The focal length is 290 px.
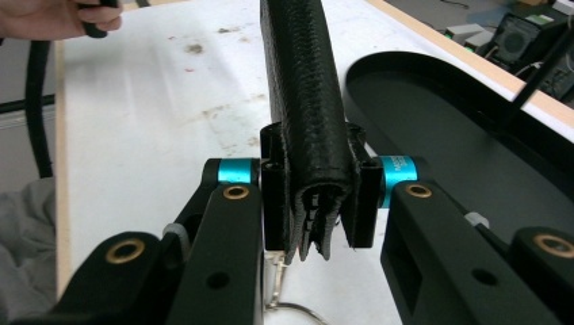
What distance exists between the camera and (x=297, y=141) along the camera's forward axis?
0.327ft

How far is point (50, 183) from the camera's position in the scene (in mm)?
359

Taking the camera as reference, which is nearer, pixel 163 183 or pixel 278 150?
pixel 278 150

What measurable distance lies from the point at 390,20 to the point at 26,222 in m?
0.59

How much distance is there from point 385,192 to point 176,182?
219 mm

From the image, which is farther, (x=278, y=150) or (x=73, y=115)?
(x=73, y=115)

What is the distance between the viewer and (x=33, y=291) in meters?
0.28

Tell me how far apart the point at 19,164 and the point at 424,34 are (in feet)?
4.76

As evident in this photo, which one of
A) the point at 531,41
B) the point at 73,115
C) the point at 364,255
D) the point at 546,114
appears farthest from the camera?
the point at 531,41

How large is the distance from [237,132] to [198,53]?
17.4cm

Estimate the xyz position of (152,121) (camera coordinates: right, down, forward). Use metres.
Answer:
(-0.146, -0.046, 0.319)

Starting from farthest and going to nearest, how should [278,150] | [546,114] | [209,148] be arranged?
[546,114]
[209,148]
[278,150]

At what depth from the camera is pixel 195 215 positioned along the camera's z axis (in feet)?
0.26

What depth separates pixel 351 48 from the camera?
1.430ft

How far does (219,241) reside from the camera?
6.1 cm

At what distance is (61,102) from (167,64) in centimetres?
13.1

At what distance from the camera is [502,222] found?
0.24 meters

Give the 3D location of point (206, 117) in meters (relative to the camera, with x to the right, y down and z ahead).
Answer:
(-0.088, -0.051, 0.326)

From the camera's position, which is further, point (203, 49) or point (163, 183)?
point (203, 49)

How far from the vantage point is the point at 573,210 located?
0.26m

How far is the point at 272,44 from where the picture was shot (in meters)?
0.13

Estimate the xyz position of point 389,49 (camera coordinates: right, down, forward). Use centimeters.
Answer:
(15.4, -17.0, 43.6)

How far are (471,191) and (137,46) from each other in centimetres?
45.8
